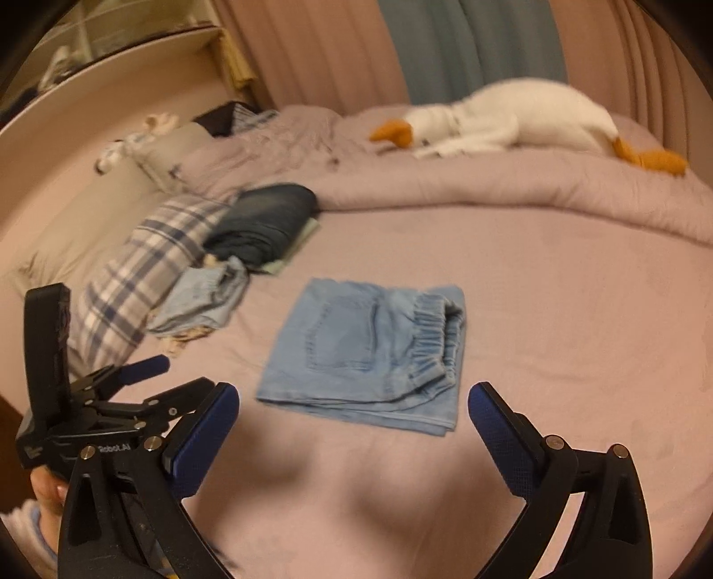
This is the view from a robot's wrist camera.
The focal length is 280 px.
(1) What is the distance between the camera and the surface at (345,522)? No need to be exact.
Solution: 18 cm
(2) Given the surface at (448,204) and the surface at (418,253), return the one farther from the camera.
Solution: the surface at (448,204)
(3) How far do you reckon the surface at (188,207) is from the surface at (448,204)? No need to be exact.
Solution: 60 cm
